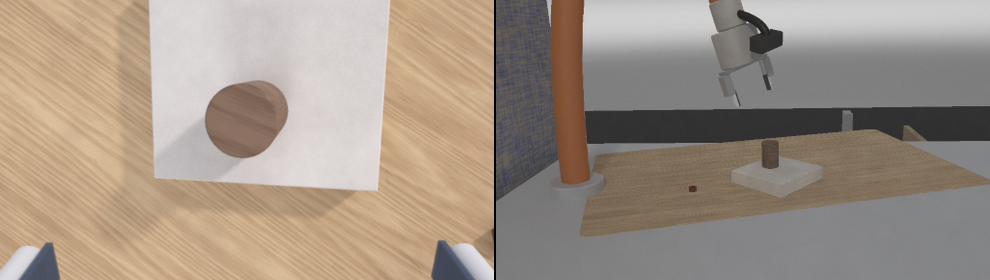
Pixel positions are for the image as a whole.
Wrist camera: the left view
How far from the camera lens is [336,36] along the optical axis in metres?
0.20

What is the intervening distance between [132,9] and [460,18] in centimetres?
17.4

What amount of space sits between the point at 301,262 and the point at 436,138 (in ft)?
0.34

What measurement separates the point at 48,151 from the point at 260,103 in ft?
0.55

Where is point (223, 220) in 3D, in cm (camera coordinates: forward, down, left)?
(24.8, 4.8, 1.4)

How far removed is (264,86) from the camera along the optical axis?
0.18m

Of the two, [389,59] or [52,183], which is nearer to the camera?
[389,59]

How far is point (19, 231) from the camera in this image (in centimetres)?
27.7

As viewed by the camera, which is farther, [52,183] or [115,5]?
[52,183]

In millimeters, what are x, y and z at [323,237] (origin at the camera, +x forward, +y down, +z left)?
(239, 56, -44)

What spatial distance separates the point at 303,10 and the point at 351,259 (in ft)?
0.46

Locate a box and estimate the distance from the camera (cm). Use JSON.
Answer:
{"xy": [285, 52], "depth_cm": 20.2}

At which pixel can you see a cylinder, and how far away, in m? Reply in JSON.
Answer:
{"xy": [245, 117], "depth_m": 0.165}

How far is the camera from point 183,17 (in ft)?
0.68

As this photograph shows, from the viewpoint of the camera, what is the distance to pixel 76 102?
25.3 centimetres

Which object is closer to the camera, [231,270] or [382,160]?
[382,160]

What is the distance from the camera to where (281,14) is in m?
0.20

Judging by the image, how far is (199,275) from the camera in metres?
0.26

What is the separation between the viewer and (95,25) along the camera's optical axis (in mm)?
242
